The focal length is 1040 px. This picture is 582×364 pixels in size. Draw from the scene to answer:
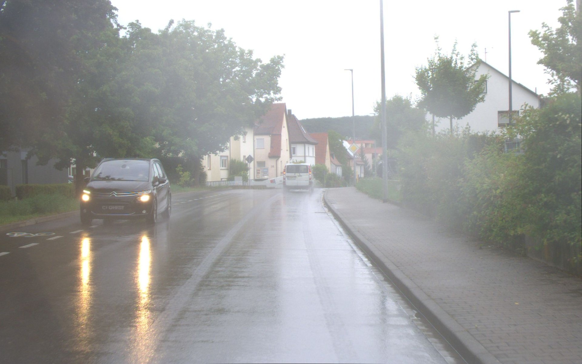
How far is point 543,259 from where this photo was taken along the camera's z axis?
46.5ft

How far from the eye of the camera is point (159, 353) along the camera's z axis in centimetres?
831

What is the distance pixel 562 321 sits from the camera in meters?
9.17

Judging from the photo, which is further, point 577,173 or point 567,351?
point 577,173

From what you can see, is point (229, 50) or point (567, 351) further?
point (229, 50)

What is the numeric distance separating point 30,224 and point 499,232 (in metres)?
12.0

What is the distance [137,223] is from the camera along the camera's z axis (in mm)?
25151

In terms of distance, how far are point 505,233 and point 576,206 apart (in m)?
3.07

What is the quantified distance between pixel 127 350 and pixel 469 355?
2.71 m

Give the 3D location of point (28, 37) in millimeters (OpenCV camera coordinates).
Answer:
(-6092, -3277, 24321)

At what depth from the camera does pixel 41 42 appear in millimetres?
24817

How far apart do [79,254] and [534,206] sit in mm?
24736

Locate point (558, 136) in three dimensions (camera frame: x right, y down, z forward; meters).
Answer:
(3.37, -0.52, 13.00)

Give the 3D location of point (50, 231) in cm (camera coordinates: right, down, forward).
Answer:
(-505, 112, 2202)

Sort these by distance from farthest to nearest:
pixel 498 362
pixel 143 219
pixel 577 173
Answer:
pixel 143 219 > pixel 577 173 > pixel 498 362

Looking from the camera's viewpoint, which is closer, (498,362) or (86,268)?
(498,362)

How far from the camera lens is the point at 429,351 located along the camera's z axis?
8430 mm

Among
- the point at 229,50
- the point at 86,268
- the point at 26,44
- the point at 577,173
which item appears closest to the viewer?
the point at 577,173

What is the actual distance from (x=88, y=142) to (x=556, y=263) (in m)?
24.3

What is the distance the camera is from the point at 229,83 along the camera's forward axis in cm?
6997

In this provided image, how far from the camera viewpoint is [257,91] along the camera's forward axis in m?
66.2

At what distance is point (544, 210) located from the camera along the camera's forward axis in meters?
13.0

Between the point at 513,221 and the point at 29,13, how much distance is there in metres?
14.1
